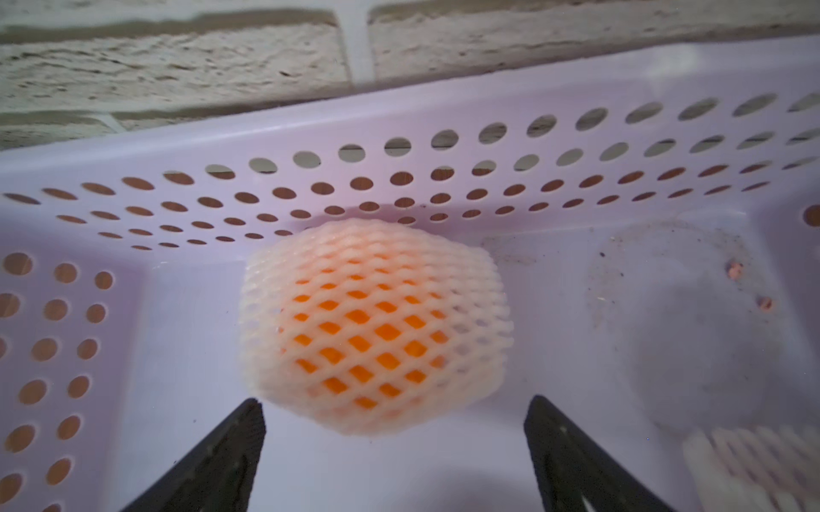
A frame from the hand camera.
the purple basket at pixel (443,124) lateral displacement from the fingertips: right: 0.6 inches
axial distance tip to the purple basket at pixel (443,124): 1.7 inches
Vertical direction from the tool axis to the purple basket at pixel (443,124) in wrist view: up
